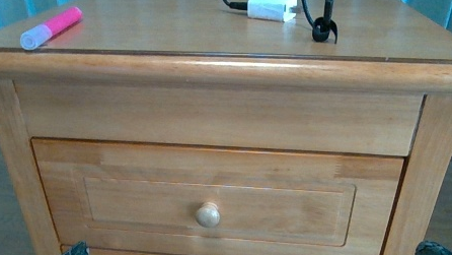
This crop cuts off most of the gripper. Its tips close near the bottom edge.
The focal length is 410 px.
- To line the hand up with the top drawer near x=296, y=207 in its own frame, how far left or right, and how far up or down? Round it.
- You'd move 3 inches to the right and 7 inches down.
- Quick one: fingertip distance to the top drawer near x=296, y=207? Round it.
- The top drawer near x=296, y=207 is 13 inches away.
